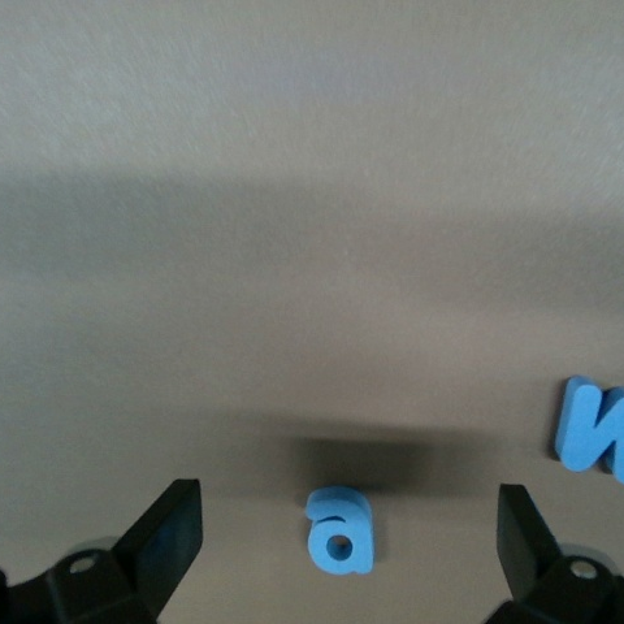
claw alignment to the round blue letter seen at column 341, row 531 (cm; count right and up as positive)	(-0.5, -1.7)
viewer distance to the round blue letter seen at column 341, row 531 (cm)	18.3
